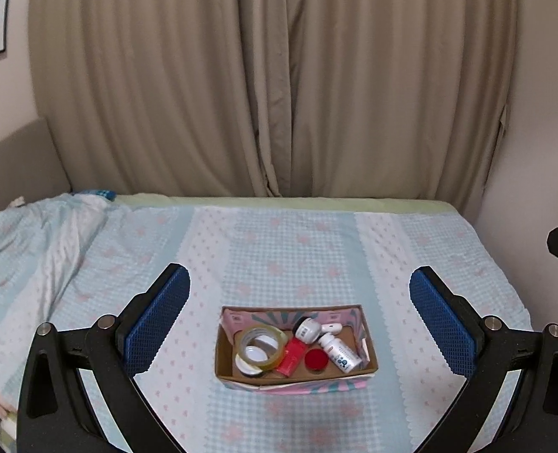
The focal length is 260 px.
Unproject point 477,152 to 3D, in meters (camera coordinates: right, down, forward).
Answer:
(0.830, -0.288, 0.835)

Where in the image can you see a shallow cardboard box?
(297, 379)

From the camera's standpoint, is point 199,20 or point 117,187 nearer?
point 199,20

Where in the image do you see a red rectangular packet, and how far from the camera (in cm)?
(292, 355), 53.1 cm

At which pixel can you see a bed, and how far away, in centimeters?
(301,256), 82.3 centimeters

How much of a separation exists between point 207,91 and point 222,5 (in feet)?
0.988

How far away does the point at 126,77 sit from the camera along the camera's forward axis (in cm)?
75.9

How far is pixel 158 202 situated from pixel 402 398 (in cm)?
110.5

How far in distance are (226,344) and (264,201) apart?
0.638 metres

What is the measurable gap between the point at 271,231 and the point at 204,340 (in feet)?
1.486

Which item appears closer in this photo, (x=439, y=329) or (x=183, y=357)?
(x=439, y=329)

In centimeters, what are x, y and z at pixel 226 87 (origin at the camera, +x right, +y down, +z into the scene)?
(-18.3, -45.6, 77.5)

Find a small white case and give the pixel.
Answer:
(329, 328)

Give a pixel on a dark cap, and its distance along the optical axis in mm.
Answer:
(307, 330), 543 mm

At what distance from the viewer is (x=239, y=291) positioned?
0.712 m

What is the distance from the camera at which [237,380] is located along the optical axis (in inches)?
17.43

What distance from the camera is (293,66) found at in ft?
2.470

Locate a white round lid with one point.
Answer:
(248, 366)

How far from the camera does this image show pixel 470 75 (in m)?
0.662

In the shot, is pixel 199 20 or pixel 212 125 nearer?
pixel 199 20

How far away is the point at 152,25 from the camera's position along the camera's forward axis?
0.622 m

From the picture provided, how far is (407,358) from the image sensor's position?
532 mm

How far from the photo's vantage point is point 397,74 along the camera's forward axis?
691 millimetres
